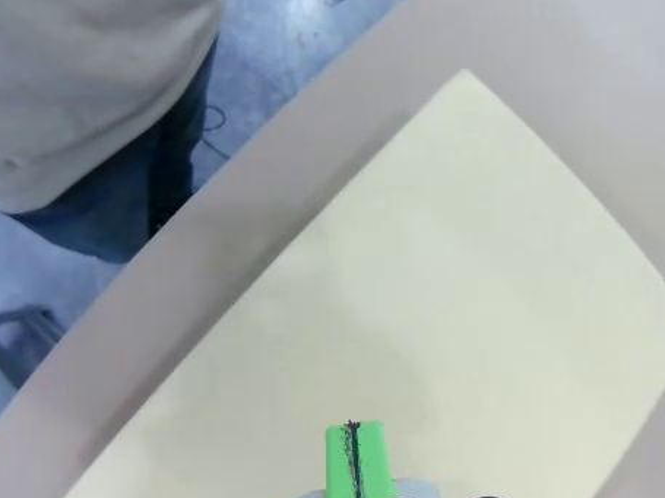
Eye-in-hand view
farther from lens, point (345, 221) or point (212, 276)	point (212, 276)
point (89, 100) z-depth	0.358m
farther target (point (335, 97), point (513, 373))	point (335, 97)
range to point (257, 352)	0.231m
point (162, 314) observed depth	0.342m
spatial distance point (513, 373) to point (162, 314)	0.225m
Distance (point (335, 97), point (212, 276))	0.158m
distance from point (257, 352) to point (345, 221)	0.072m
